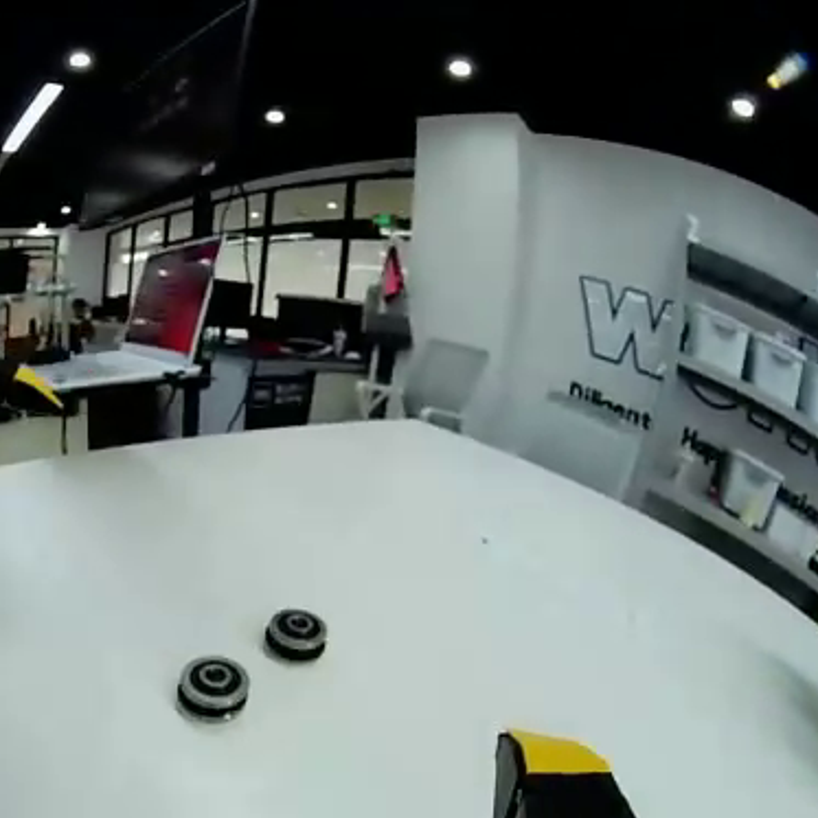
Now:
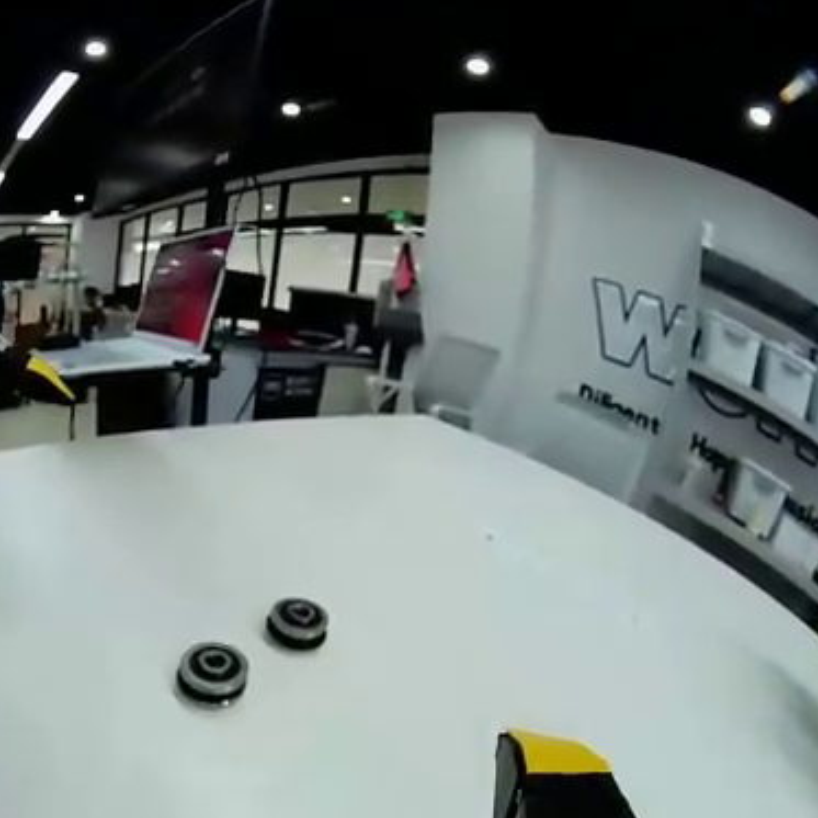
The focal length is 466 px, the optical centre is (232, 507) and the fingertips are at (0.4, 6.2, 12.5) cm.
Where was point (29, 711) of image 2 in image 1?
[29, 724]
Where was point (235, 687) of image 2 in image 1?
[236, 700]
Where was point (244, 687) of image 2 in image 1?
[245, 700]
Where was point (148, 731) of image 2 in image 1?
[147, 744]
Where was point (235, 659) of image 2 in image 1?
[235, 672]
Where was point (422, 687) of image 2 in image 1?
[419, 694]
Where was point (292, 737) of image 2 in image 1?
[293, 748]
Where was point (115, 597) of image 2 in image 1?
[112, 611]
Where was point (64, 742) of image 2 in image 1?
[65, 755]
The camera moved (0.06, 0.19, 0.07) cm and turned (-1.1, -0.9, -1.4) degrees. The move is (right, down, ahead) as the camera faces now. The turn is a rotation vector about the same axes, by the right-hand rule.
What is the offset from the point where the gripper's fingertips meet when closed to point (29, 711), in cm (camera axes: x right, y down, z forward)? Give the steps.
Match in image 1: (29, 724)
Lens distortion: too large to triangulate
Depth by eye ~ 23.3 cm
Right of the camera ~ -11.7 cm
Down from the camera ~ 11.8 cm
From the fingertips = (right, down, depth) - fingertips = (-11.7, 11.8, 23.3) - (0.4, 6.2, 12.5) = (-12.1, 5.6, 10.8) cm
If I closed now, would that point be between the fingertips? no
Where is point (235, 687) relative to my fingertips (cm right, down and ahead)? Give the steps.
Match in image 1: (236, 700)
Lens distortion: small
With the camera's turn undone = (236, 700) rotated by (1.1, 0.9, 1.4) degrees = (239, 690)
Disparity in x = 239 - 235 = 4 px, too small to triangulate
Depth by eye ~ 25.6 cm
Right of the camera ~ 0.2 cm
Down from the camera ~ 10.4 cm
From the fingertips = (right, down, depth) - fingertips = (0.2, 10.4, 25.6) - (0.4, 6.2, 12.5) = (-0.2, 4.2, 13.1) cm
If I closed now, would that point be between the fingertips? no
